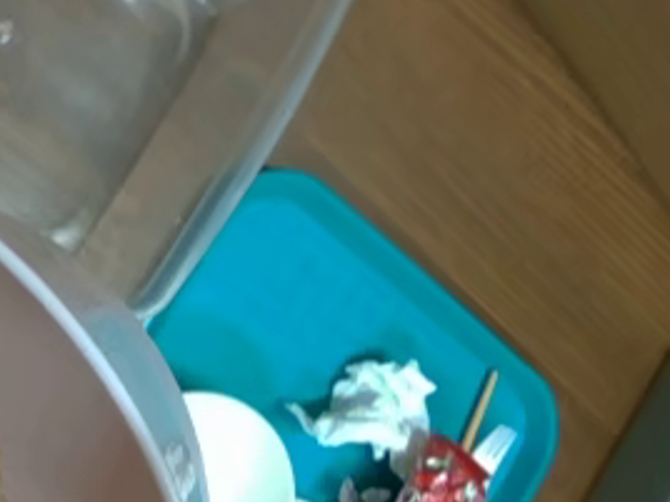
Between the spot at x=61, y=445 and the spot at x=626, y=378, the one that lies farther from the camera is the spot at x=626, y=378.
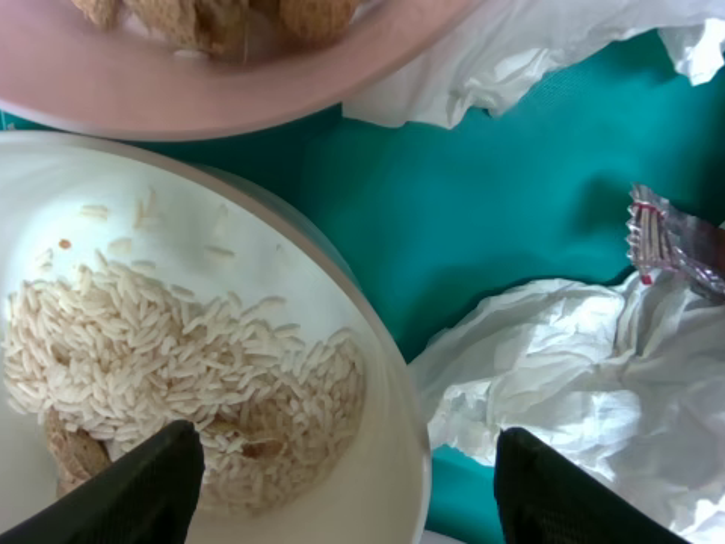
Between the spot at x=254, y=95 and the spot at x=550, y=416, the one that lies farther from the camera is the spot at x=550, y=416.
